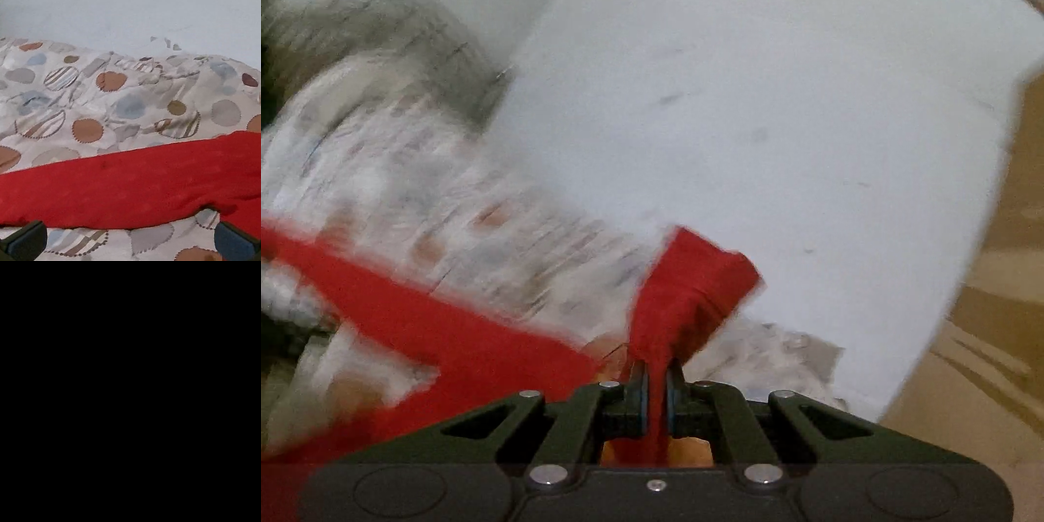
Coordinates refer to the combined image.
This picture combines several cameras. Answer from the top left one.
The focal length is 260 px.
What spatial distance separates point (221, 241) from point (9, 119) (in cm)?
38.6

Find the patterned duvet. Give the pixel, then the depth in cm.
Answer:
(43, 112), 44.1 cm

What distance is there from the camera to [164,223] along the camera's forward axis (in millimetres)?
256

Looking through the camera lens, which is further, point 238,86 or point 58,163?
point 238,86

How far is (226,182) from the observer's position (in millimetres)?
288

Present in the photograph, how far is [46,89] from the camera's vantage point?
0.522 meters

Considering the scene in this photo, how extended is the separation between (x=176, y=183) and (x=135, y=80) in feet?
0.829

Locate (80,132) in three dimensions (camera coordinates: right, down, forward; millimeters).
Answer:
(-78, 2, 409)

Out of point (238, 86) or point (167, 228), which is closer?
point (167, 228)

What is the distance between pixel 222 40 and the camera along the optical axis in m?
1.228

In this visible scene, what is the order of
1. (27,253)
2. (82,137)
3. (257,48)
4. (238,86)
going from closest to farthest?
(27,253)
(82,137)
(238,86)
(257,48)

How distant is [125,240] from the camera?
234 millimetres

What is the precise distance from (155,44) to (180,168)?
3.737ft

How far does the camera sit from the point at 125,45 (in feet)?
4.546

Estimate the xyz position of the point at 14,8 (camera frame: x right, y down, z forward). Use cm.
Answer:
(-75.6, -82.1, 147.1)

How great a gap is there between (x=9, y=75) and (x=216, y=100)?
442 mm

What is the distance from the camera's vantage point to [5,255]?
77 mm

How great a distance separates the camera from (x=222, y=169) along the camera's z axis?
30.9 centimetres
